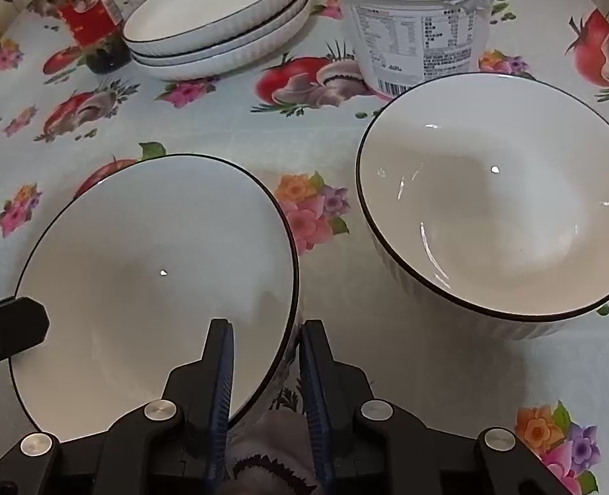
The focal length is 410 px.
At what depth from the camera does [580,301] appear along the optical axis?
0.338ft

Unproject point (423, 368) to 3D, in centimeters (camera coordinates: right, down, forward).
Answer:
(5.1, 5.1, 16.3)

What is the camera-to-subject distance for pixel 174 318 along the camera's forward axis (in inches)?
6.28

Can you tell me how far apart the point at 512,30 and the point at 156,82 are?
12.58 inches

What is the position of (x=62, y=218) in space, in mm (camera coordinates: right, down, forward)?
(-103, -12, 151)

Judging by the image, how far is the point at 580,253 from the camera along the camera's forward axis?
0.444 feet

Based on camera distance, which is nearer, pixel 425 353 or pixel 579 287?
pixel 579 287

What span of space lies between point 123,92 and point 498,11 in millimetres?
356

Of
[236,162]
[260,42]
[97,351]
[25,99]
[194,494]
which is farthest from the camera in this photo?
[25,99]

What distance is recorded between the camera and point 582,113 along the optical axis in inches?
5.55

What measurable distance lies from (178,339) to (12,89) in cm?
51.6

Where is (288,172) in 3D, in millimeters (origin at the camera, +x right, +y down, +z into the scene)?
(-9, -44, 237)

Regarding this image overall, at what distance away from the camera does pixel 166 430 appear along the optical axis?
7.1 centimetres

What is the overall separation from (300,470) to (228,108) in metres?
0.24

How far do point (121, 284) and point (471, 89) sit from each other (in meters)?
0.18

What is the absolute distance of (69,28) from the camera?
32.6cm

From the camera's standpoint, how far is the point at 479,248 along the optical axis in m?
0.16

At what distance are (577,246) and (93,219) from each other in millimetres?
204

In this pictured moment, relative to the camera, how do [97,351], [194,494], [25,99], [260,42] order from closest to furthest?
1. [194,494]
2. [97,351]
3. [260,42]
4. [25,99]

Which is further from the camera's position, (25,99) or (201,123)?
(25,99)

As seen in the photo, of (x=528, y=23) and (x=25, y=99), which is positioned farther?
(x=25, y=99)

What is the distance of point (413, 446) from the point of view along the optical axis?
0.07 meters

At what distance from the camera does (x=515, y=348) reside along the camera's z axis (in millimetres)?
157
